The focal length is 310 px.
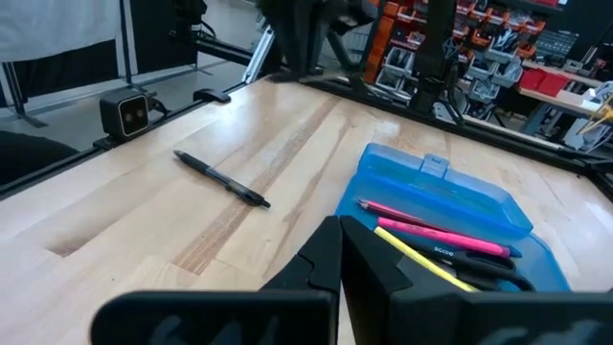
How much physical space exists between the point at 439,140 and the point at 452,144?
1.11 inches

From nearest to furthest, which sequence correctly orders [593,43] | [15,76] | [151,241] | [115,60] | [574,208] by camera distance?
[151,241], [574,208], [15,76], [115,60], [593,43]

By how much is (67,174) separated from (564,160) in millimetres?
832

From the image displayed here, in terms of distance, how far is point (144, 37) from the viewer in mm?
2386

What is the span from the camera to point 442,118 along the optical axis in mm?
674

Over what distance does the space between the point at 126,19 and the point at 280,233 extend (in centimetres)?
255.0

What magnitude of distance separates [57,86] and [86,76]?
0.653 feet

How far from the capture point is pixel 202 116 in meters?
0.475

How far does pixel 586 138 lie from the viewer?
9.043 ft

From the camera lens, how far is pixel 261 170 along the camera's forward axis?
0.389 meters

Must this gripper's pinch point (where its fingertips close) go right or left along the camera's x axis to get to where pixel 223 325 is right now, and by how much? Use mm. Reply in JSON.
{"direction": "left", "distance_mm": 20}

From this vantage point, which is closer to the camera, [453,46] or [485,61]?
[453,46]

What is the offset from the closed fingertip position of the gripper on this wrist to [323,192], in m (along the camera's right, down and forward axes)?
(0.009, 0.003, 0.271)

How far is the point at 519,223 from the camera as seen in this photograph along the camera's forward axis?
36.8 centimetres

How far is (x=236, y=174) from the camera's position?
14.53 inches

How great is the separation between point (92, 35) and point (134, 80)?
1.565 feet

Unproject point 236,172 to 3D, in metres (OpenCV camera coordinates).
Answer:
(-0.084, -0.002, 0.373)

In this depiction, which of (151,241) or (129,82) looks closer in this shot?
(151,241)

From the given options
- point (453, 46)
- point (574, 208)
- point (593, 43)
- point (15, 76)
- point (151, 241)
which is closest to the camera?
point (151, 241)

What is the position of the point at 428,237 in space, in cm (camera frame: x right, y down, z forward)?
(12.7, 6.6, 32.8)

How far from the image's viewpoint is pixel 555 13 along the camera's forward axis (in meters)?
1.694

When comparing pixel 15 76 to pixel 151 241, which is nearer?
pixel 151 241

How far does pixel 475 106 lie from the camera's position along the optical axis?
205.1cm

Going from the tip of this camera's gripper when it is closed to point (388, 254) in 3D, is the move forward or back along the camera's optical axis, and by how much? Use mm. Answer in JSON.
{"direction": "back", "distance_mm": 35}

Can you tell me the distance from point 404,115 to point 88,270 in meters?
0.621

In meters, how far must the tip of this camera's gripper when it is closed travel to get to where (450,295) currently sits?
0.072

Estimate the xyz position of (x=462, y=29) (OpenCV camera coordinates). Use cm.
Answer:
(94.4, -88.6, 190.1)
